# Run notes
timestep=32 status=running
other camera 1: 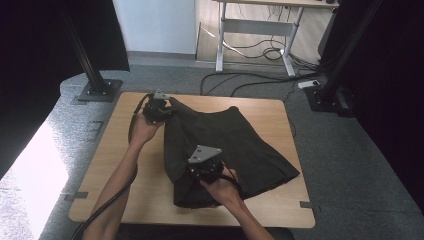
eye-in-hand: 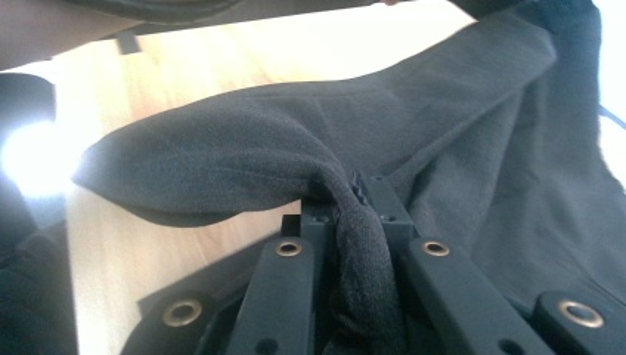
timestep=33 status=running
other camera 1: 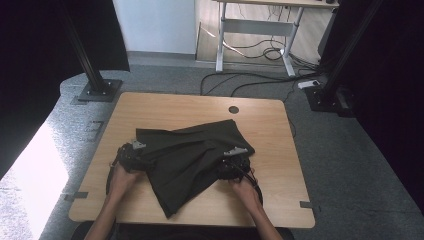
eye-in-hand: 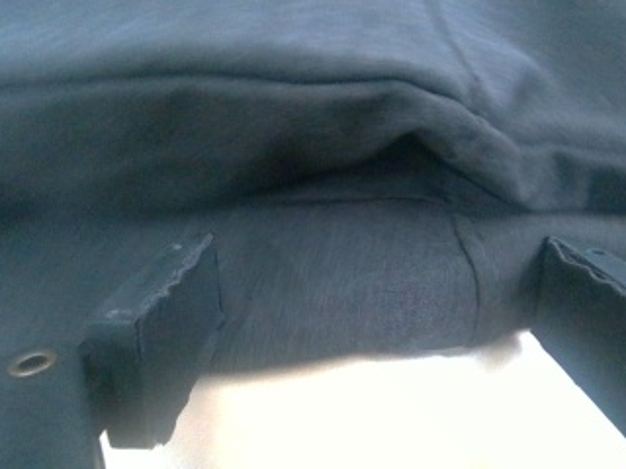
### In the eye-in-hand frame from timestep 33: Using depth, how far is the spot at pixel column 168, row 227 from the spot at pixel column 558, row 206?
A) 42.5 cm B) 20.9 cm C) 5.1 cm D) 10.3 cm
D

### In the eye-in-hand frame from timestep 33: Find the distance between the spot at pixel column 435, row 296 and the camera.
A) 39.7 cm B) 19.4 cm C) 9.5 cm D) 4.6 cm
C

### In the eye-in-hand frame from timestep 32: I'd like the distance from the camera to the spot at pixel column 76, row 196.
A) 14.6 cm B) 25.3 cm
B

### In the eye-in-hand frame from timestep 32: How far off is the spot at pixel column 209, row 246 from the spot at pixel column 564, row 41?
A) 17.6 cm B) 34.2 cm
B

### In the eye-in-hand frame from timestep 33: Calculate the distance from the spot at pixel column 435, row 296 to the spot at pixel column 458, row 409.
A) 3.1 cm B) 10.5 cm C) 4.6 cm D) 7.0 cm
A

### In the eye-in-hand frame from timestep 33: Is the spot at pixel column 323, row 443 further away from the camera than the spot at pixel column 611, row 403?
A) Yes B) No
A

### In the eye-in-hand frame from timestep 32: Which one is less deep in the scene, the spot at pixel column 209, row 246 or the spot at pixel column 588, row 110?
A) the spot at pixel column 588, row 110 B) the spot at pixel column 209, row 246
B

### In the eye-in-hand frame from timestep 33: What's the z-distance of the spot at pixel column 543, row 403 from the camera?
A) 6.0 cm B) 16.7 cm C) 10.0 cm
C

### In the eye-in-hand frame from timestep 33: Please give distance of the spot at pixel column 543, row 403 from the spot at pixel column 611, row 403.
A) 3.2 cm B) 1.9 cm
A

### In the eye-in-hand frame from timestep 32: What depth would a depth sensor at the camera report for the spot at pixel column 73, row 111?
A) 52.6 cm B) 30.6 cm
B

